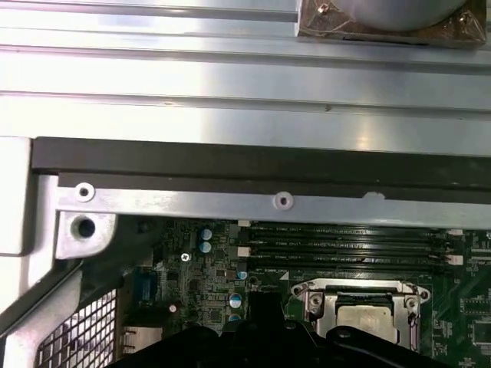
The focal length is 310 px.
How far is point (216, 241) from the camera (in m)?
0.223
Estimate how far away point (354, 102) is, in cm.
26.1
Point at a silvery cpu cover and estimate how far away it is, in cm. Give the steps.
Position in the image: (357, 290)
Edges: (290, 297), (419, 318)
Apparent size = sqrt((419 - 290)**2 + (318 - 297)**2) = 131 px
Real size ~ 9.4 cm
Distance from the camera = focal length * real size / apparent size = 310 * 9.4 / 131 = 22.2 cm
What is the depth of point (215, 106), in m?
0.257
